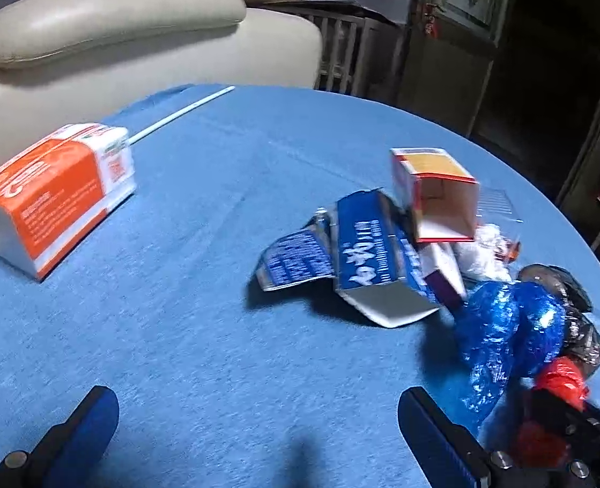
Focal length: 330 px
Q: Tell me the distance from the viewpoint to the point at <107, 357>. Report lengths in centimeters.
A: 16.3 cm.
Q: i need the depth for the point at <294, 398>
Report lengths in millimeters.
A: 168 mm.
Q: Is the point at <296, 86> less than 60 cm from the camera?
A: No.
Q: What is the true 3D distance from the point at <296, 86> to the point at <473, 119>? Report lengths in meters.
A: 1.852 m.
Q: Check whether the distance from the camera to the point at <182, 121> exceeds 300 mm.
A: Yes.
